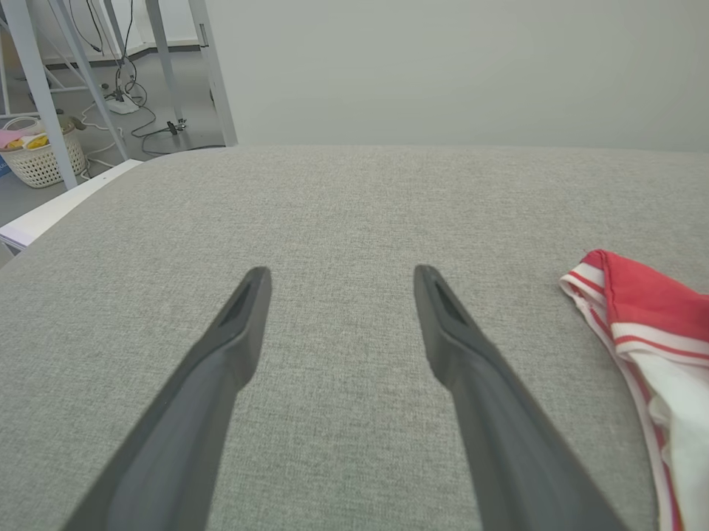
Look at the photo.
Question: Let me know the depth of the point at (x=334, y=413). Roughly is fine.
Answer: The point at (x=334, y=413) appears at a camera distance of 0.17 m.

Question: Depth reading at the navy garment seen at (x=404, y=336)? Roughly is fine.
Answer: The camera can't see the navy garment from here.

